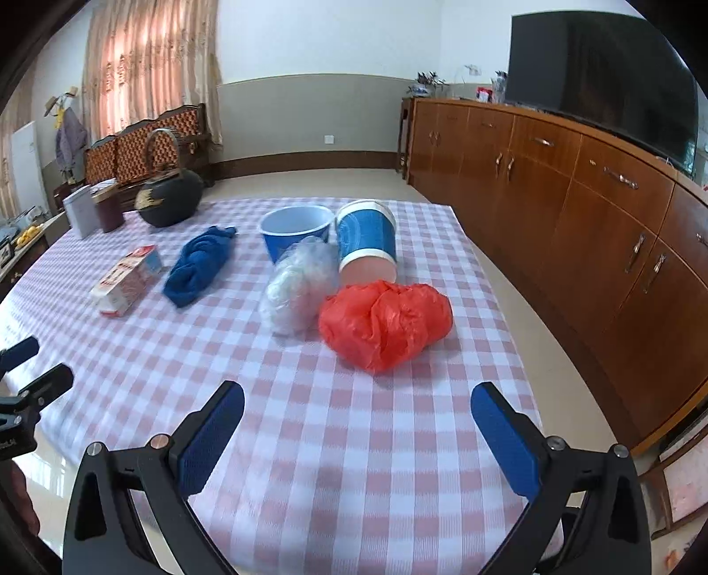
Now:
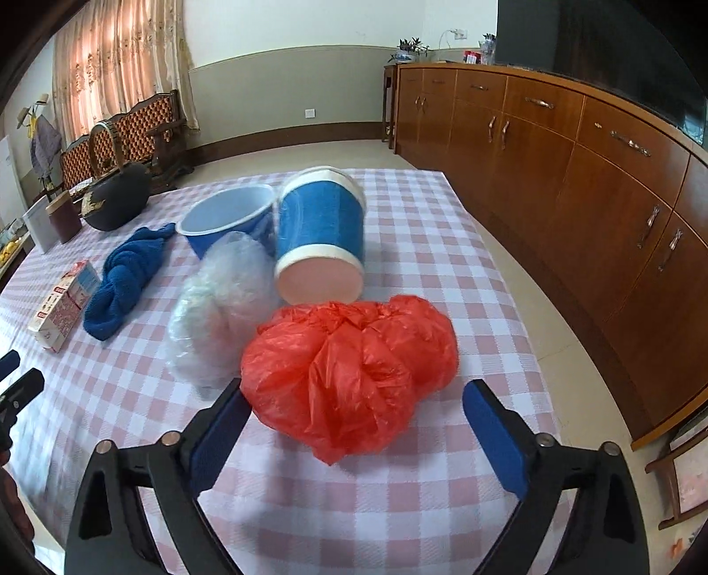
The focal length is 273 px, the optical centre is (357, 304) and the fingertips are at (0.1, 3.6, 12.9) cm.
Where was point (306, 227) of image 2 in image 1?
[363, 238]
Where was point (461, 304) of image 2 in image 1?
[459, 298]
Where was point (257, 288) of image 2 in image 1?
[329, 273]
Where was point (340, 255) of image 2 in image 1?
[385, 256]
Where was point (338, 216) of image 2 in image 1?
[382, 233]
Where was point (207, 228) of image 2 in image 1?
[284, 231]
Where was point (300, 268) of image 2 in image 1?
[360, 262]
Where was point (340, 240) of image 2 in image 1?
[384, 248]
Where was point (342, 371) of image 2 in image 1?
[390, 311]
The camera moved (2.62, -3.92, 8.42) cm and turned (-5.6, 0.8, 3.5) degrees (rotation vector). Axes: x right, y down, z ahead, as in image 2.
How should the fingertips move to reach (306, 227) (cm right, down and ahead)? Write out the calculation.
Match in image 1: (363, 238)
Lens distortion: small
Without the rotation = (363, 238) rotated by (5.6, -0.8, -3.5) degrees = (354, 209)
Shift in x = 354 - 306 = 48 px
Pixels from centre = 354 - 357 = -3 px
Depth = (focal length * move right - pixels from centre * move ahead) / shift = (273 * 2.62 - (-3) * 8.42) / 48 = (715.26 - (-25.26)) / 48 = 740.52 / 48 = 15.4 cm
Right of the camera: about -3.0 cm
Down from the camera: about -4.5 cm
From the fingertips = (right, down, depth) - fingertips = (-3.0, -4.5, 15.4) - (0.1, 3.6, 12.9) = (-3.1, -8.1, 2.5) cm
Is that point where the fingertips would close? no
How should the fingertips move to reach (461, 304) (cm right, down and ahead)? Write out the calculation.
Match in image 1: (459, 298)
Lens distortion: small
Without the rotation = (459, 298) rotated by (5.6, -0.8, -3.5) degrees = (454, 265)
Shift in y = 265 - 304 = -39 px
Pixels from centre = 265 - 304 = -39 px
Depth = (focal length * move down - pixels from centre * move ahead) / shift = (273 * (-3.92) - (-39) * 8.42) / (-39) = (-1070.16 - (-328.38)) / (-39) = -741.78 / (-39) = 19.0 cm
Right of the camera: about 7.7 cm
Down from the camera: about 0.0 cm
From the fingertips = (right, down, depth) - fingertips = (7.7, 0.0, 19.0) - (0.1, 3.6, 12.9) = (7.6, -3.6, 6.1) cm
Is that point where the fingertips would close? no
